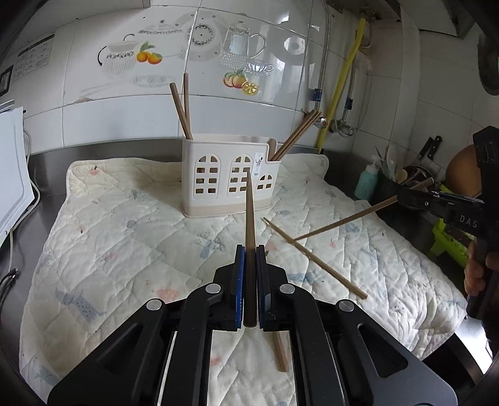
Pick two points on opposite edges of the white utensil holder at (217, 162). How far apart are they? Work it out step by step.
Real size: about 15.7 cm
Edges: (231, 135), (231, 213)
Size in pixels = 213 - 135 = 78 px
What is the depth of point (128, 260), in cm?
22.2
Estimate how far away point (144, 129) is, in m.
0.39
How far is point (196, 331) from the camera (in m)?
0.05
